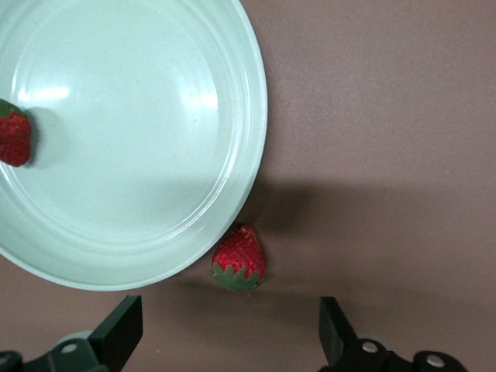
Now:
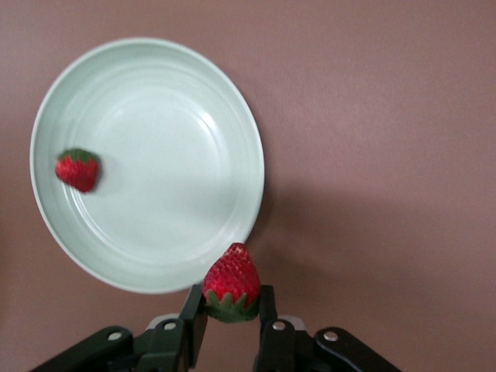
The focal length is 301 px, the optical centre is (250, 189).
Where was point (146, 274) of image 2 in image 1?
[117, 267]
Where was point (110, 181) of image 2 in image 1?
[52, 145]
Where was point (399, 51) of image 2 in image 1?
out of view
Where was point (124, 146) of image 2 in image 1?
[64, 92]
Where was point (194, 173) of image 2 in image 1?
[167, 114]
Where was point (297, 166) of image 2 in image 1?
[311, 79]
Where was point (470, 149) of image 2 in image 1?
out of view
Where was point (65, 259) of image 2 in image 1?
[8, 265]
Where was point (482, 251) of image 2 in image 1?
out of view
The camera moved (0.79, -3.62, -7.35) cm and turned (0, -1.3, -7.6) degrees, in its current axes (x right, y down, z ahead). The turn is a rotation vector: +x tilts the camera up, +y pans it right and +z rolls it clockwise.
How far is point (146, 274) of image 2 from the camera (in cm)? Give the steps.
Match in image 1: (117, 267)
Lens distortion: small
Corrected for the turn = (117, 267) rotated by (0, 1.3, 7.6) degrees = (116, 249)
Shift in x = 116 - 146 = -30 px
Pixels from centre = 116 - 250 = -134 px
Depth = (focal length · move right - pixels from centre · move ahead) / shift = (301 · 0.79 - (-134) · (-7.35)) / (-30) = (237.79 - 984.9) / (-30) = -747.11 / (-30) = 24.9 cm
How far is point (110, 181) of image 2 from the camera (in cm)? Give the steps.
Match in image 1: (52, 145)
Lens distortion: small
Corrected for the turn = (52, 145) rotated by (0, 1.3, 7.6) degrees = (69, 121)
Shift in y = 121 - 181 = -60 px
Pixels from centre = 121 - 189 = -68 px
Depth = (focal length · move down - pixels from centre · move ahead) / shift = (301 · (-3.62) - (-68) · (-7.35)) / (-60) = (-1089.62 - 499.8) / (-60) = -1589.42 / (-60) = 26.5 cm
